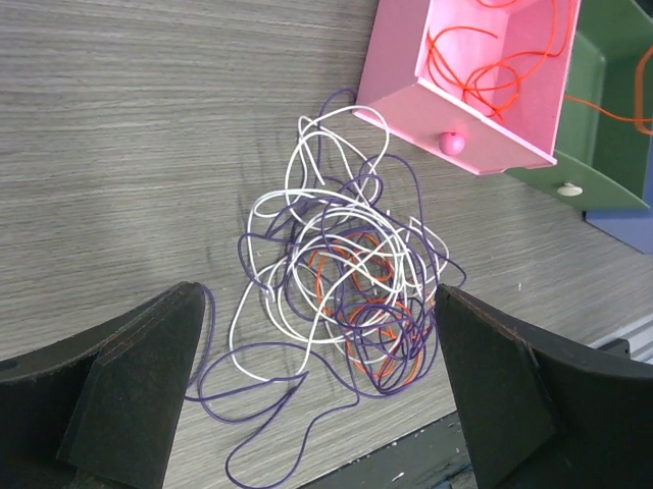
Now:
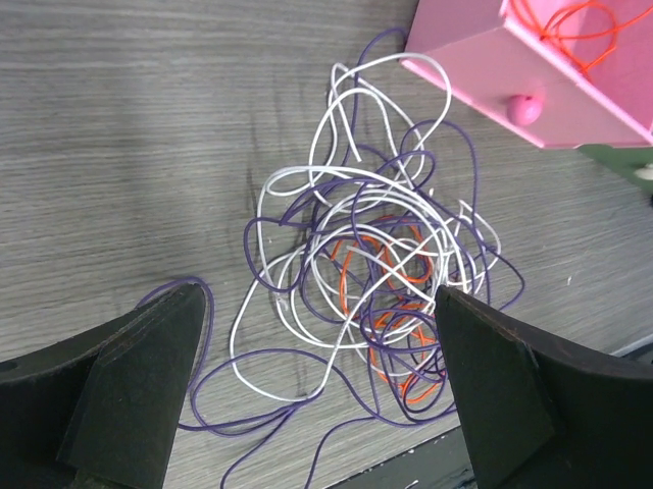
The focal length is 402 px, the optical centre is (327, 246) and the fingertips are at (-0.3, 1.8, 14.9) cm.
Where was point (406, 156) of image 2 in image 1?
[361, 181]
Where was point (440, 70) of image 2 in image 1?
[380, 118]
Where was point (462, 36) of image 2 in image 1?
[393, 91]
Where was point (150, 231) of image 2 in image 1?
[164, 247]
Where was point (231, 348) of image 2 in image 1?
[230, 344]
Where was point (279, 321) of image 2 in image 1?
[269, 321]
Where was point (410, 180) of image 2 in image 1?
[368, 202]
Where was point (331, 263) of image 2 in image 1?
[309, 271]
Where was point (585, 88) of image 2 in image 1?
[488, 123]
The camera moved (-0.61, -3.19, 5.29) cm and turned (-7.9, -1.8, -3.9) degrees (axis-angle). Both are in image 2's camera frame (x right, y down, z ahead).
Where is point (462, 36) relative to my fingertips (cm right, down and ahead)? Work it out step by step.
Same point in image 1: (393, 91)
Lens distortion: small
With the camera's turn undone = (393, 91) rotated by (7.9, 1.8, 3.9) degrees = (424, 28)
Shift in x = 424 − 462 = -38 px
Pixels from centre = 424 − 327 = 97 px
Depth = (focal length × move right − pixels from centre × move ahead) / shift = (402 × (-0.61) − 97 × 5.29) / (-38) = (-245.22 − 513.13) / (-38) = -758.35 / (-38) = 20.0 cm
Right of the camera ≈ 6.8 cm
Down from the camera ≈ -10.7 cm
Offset = (right, down, depth) − fingertips = (6.8, -10.7, 20.0) − (-0.3, 1.8, 14.9) = (7.1, -12.5, 5.1) cm
Between the fingers? no
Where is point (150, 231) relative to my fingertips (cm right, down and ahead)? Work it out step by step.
Same point in image 1: (164, 247)
Lens distortion: small
With the camera's turn undone = (164, 247) rotated by (7.9, 1.8, 3.9) degrees = (179, 181)
Shift in y = 181 − 231 = -50 px
Pixels from centre = 181 − 246 = -65 px
Depth = (focal length × move down − pixels from centre × move ahead) / shift = (402 × (-3.19) − (-65) × 5.29) / (-50) = (-1282.38 − (-343.85)) / (-50) = -938.53 / (-50) = 18.8 cm
Right of the camera = (x − centre x) × depth / focal length = (150 − 327) × 18.8 / 402 = -8.3 cm
Down from the camera = (y − centre y) × depth / focal length = (231 − 246) × 18.8 / 402 = -0.7 cm
Offset = (right, down, depth) − fingertips = (-8.3, -0.7, 18.8) − (-0.3, 1.8, 14.9) = (-8.0, -2.5, 3.9) cm
Between the fingers? no
